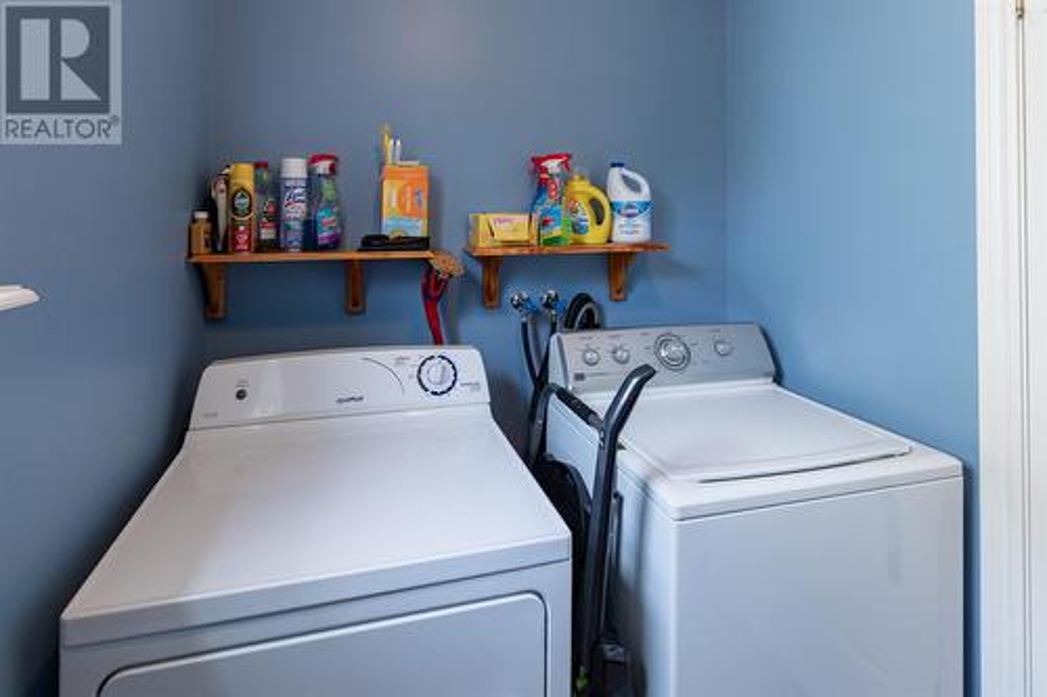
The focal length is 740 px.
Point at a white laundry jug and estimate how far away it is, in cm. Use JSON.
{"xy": [629, 206], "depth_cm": 207.1}
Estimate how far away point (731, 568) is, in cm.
134.7
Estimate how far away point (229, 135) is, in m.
1.94
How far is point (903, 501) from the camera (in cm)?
144.9
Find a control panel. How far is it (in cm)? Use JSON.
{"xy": [338, 384], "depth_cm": 182.3}
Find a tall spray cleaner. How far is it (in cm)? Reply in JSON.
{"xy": [551, 201], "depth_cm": 204.7}
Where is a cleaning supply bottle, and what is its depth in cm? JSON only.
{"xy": [325, 201], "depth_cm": 193.9}
